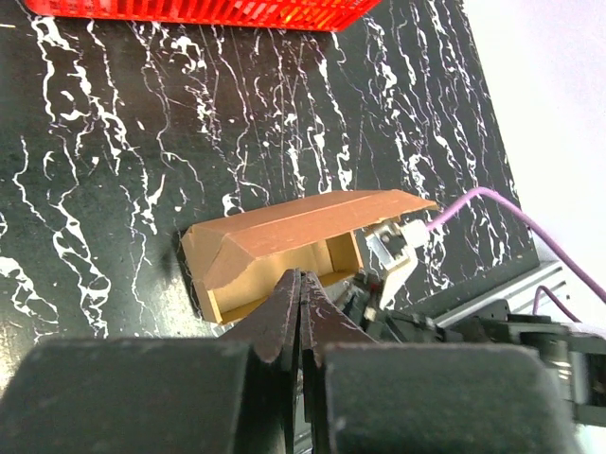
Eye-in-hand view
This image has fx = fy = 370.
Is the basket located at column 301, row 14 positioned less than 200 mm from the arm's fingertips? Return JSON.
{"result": false}
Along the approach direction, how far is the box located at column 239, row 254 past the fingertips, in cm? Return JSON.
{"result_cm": 6.8}
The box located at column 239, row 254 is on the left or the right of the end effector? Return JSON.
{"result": "left"}
